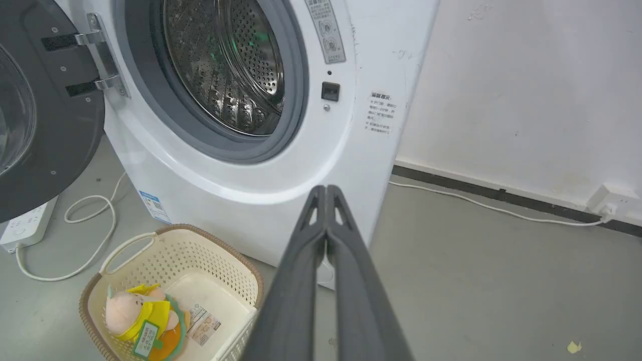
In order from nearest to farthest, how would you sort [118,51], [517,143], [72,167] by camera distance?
[118,51] < [72,167] < [517,143]

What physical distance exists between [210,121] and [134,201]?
20.72 inches

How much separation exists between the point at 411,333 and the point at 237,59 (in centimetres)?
66.3

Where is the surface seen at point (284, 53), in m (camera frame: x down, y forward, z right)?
(-0.153, 0.300, -0.042)

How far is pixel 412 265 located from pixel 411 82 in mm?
559

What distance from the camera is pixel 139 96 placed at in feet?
1.494

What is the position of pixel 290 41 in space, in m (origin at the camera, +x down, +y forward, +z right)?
(-0.163, 0.290, -0.033)

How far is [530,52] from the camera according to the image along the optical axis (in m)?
0.596

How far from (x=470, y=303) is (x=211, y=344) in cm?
60.4

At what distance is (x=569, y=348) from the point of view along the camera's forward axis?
0.507 metres

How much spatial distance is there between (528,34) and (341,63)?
0.616m

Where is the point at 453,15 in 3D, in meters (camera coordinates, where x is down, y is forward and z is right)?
(-0.421, 0.615, 0.349)

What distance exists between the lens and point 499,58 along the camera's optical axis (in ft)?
2.065

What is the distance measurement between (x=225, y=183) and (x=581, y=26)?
0.889 m

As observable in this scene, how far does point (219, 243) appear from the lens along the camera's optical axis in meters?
0.511

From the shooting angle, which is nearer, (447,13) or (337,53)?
(337,53)

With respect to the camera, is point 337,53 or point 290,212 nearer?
point 337,53

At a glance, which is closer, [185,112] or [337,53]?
[337,53]

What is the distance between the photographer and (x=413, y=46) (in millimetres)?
234

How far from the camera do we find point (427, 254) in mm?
697

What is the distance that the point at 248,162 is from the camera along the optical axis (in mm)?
445

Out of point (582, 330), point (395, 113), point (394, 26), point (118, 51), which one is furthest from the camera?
point (582, 330)

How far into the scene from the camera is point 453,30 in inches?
24.98
